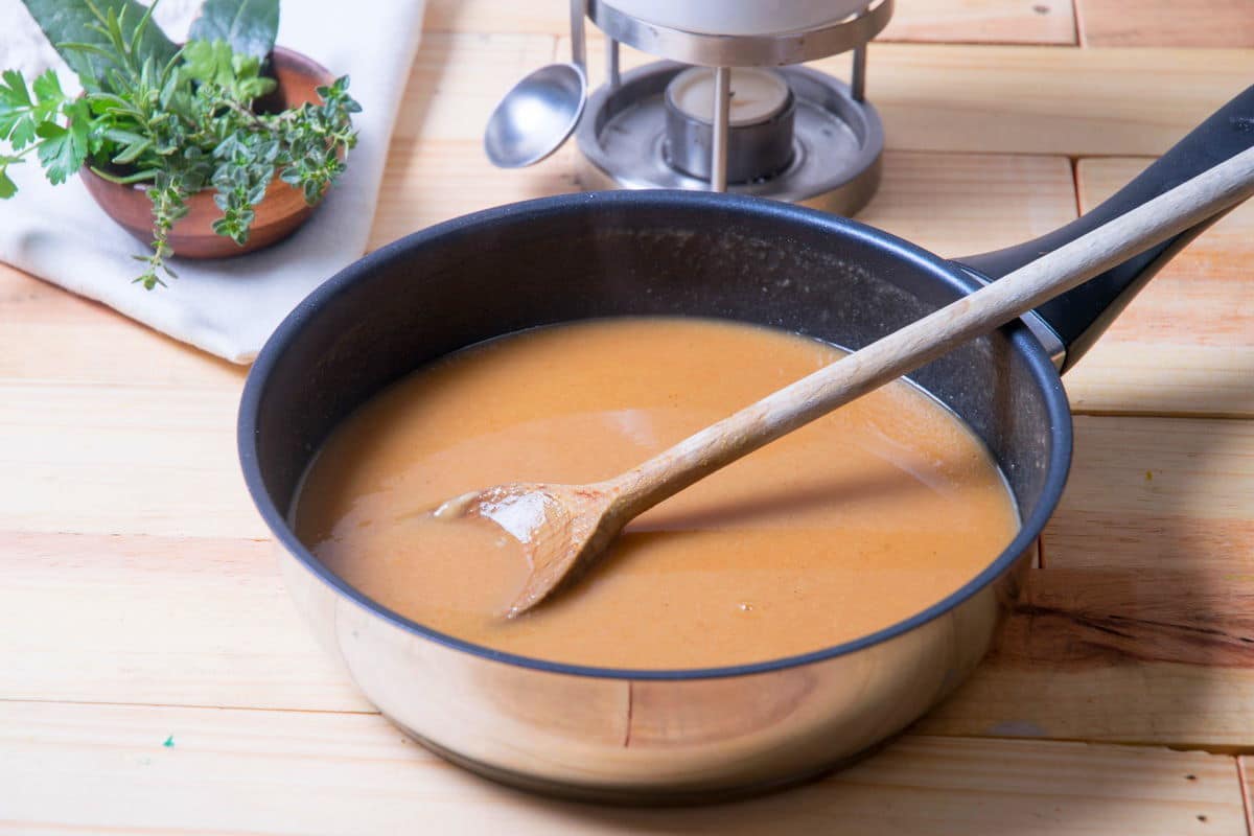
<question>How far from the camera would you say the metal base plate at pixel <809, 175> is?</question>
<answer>30.3 inches</answer>
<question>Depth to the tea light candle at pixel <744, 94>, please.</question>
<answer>30.1 inches</answer>
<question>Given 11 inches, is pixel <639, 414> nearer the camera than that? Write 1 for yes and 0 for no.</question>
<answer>0</answer>
